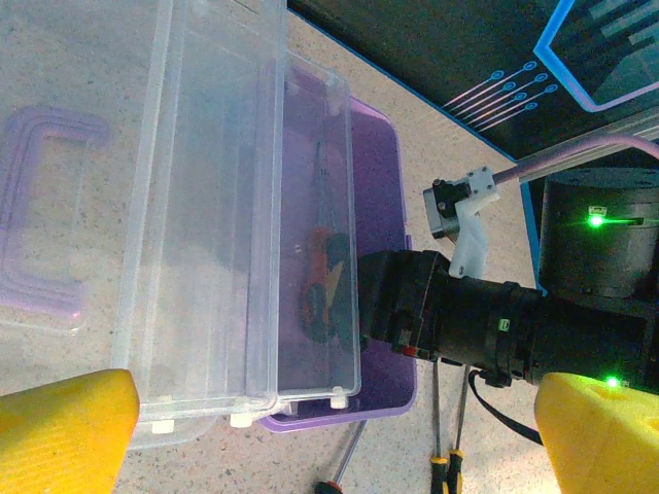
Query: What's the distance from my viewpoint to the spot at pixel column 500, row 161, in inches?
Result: 28.6 in or so.
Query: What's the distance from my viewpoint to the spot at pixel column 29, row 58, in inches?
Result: 10.1 in or so.
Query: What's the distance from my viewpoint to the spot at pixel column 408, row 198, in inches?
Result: 19.9 in or so.
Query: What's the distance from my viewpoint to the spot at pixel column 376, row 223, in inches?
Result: 15.0 in or so.
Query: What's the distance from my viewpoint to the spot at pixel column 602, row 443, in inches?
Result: 2.8 in or so.
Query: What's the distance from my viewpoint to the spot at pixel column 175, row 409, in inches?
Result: 5.9 in or so.
